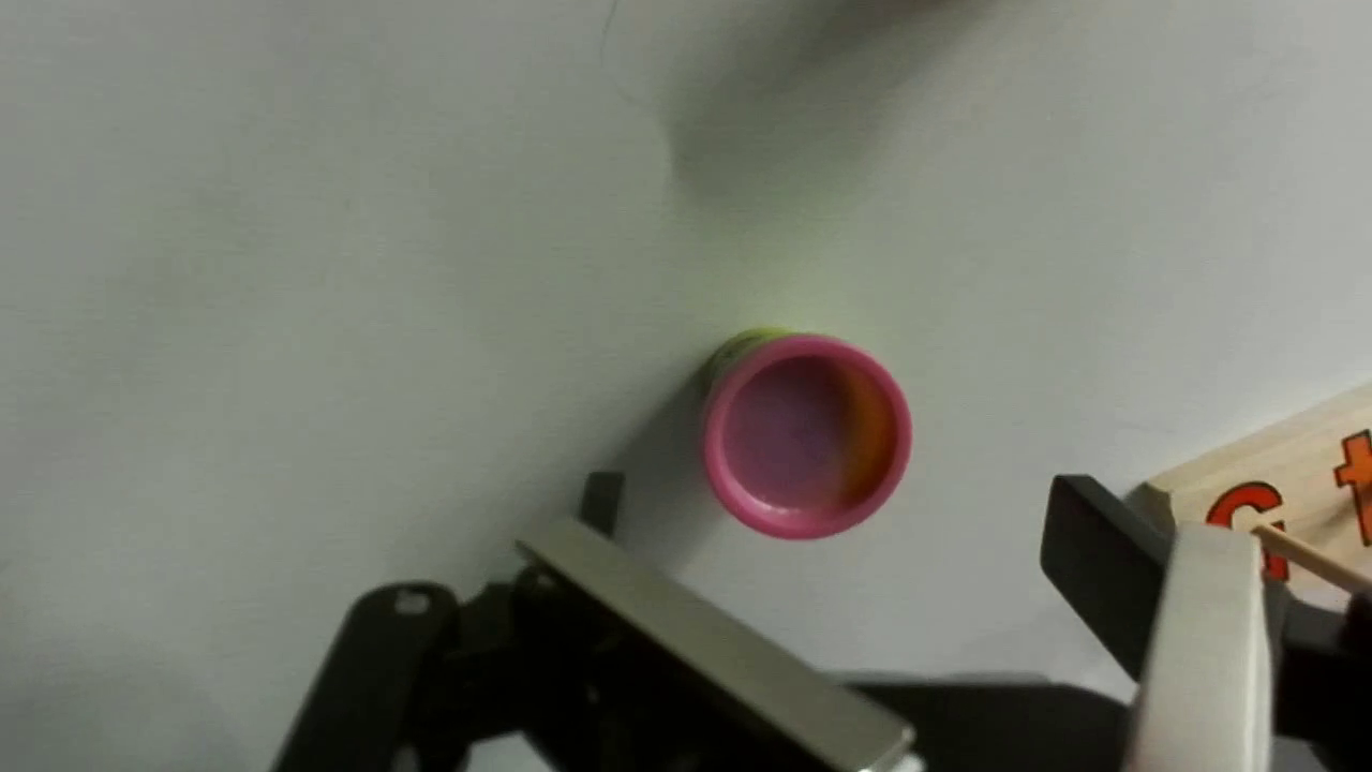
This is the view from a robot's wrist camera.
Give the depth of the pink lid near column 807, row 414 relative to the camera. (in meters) 0.187 m.
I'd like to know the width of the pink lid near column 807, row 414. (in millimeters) 48 mm.
